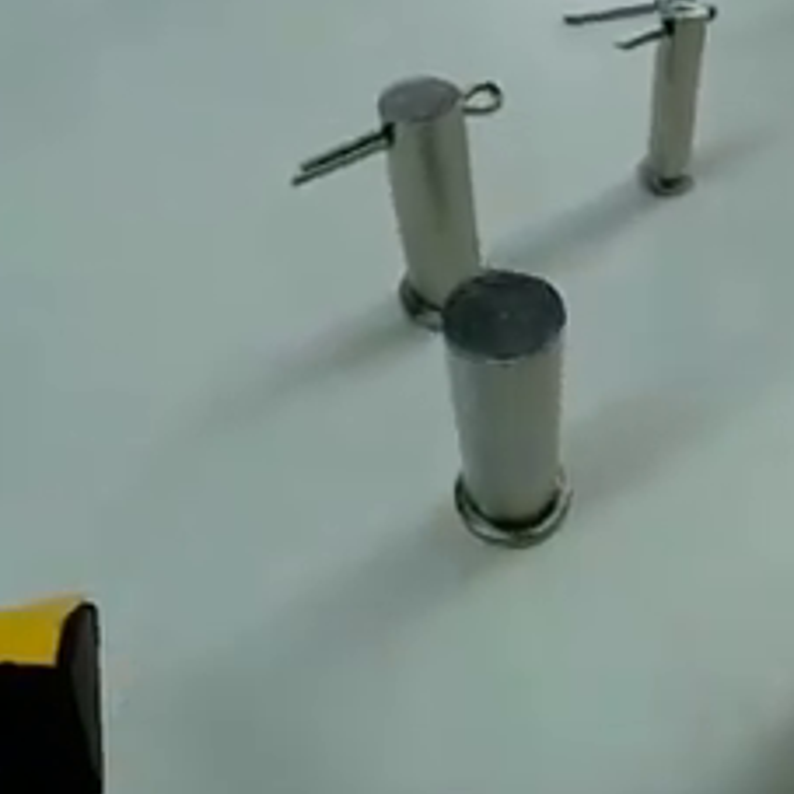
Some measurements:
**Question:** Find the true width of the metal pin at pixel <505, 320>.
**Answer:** 18 millimeters

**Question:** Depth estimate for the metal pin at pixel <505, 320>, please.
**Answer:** 115 millimeters

